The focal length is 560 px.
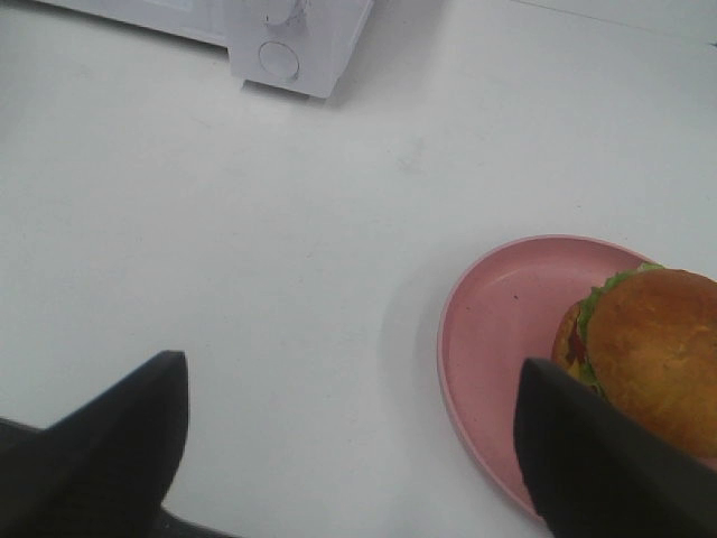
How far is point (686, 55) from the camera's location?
23.21 inches

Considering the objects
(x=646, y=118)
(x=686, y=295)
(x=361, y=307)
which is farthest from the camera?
(x=646, y=118)

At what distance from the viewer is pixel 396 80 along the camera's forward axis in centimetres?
53.9

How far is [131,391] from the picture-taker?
0.304 feet

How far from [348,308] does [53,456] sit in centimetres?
32.5

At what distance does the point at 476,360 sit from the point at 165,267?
0.751ft

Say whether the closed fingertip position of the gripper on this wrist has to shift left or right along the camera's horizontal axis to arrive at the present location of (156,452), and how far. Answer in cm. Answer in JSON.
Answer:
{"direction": "left", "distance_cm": 3.5}

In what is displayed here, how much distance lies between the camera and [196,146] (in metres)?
0.475

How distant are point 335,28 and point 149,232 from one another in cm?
21.5

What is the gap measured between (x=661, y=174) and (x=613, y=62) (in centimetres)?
15.1

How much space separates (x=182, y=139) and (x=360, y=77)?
178mm

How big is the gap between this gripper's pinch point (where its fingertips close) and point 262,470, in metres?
0.240

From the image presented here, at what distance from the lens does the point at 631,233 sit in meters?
0.451

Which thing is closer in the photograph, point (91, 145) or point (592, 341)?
point (592, 341)

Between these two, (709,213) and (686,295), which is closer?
(686,295)

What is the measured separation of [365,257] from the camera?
422 millimetres

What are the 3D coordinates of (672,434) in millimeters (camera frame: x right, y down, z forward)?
(157, 93, 282)

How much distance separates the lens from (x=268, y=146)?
48.1cm

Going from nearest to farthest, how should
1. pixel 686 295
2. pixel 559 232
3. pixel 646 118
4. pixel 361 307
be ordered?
1. pixel 686 295
2. pixel 361 307
3. pixel 559 232
4. pixel 646 118

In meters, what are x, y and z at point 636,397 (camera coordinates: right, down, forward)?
(0.143, 0.077, 0.290)

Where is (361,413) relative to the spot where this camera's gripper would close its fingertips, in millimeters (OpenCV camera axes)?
(2, 73, 233)

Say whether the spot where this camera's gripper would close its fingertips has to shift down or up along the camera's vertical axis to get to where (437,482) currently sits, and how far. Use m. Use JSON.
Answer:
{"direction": "down", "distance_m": 0.107}

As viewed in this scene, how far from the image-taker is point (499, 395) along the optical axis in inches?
14.15

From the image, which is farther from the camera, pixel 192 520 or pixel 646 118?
pixel 646 118

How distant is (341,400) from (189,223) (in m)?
0.180

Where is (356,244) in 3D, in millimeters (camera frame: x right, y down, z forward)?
(-1, -2, 428)

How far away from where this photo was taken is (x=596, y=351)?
310 mm
